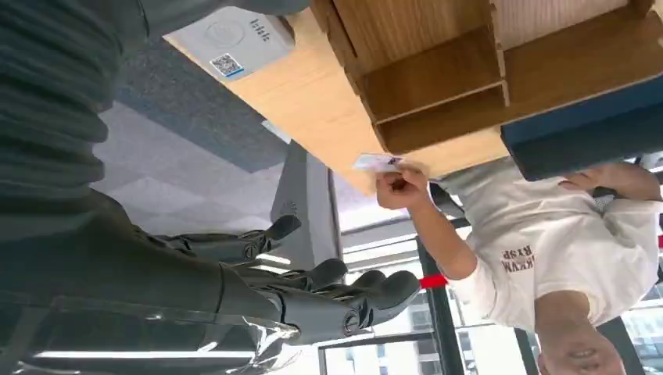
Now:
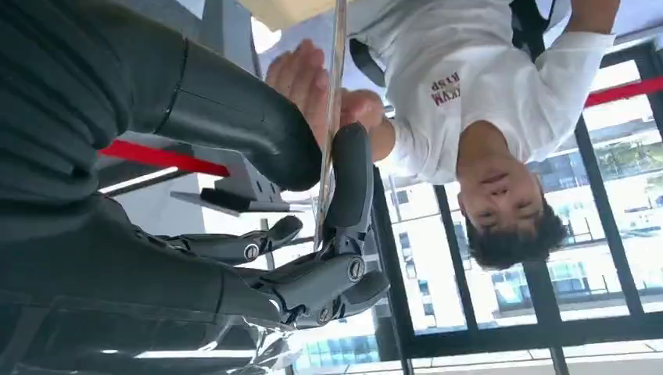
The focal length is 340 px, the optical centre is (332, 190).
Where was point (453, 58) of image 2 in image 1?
[530, 229]
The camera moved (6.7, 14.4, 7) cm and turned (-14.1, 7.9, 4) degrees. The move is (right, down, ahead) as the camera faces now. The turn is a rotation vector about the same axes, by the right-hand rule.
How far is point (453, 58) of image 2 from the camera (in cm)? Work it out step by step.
Same point in image 1: (530, 229)
Lens distortion: small
Without the rotation = (530, 229) rotated by (14.1, -7.9, -4) degrees = (472, 133)
Parallax in y = 133 - 58 = 75 px
Pixels from centre = 133 - 190 = -57 px
Depth = (focal length * move down - pixels from centre * move ahead) / parallax = (340 * 14.4 - (-57) * 7) / 75 = (4896 - (-399)) / 75 = 5295 / 75 = 70.6 cm
